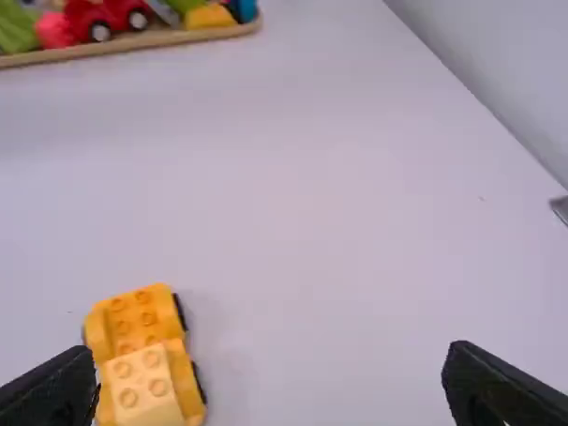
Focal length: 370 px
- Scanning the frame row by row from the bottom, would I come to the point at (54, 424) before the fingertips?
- Yes.
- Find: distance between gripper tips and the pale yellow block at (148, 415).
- 134mm.
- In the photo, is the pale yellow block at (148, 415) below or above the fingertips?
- Below.
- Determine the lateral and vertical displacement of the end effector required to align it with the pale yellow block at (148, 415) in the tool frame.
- Left: 65mm / down: 100mm.
